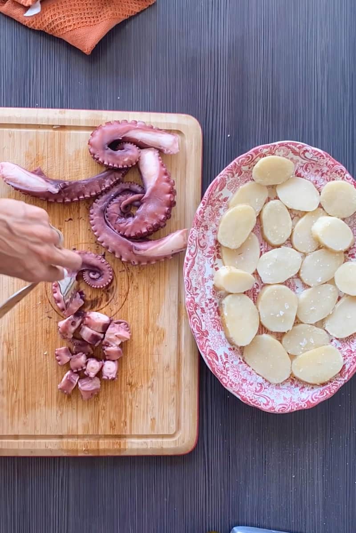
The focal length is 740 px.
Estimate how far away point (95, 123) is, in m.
0.859
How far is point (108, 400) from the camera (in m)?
0.868
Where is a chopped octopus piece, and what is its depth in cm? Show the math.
Pixel: (72, 304)
Endpoints: (52, 291), (80, 307)
Size in pixels = √((80 − 52)² + (307 − 291)²) = 32 px
Actual size ≈ 3.7 cm
Depth = focal length × actual size / size in pixels = 740 × 3.7 / 32 = 85.6 cm
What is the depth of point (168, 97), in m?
0.890
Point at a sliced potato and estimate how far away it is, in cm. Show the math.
Pixel: (239, 319)
Endpoints: (235, 294), (244, 345)
Size in pixels = √((244 − 235)² + (345 − 294)²) = 52 px
Actual size ≈ 5.9 cm
Depth = focal length × actual size / size in pixels = 740 × 5.9 / 52 = 84.0 cm
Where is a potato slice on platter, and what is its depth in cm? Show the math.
Pixel: (318, 365)
Endpoints: (293, 373), (342, 357)
Size in pixels = √((342 − 293)² + (373 − 357)²) = 52 px
Actual size ≈ 6.0 cm
Depth = focal length × actual size / size in pixels = 740 × 6.0 / 52 = 85.4 cm
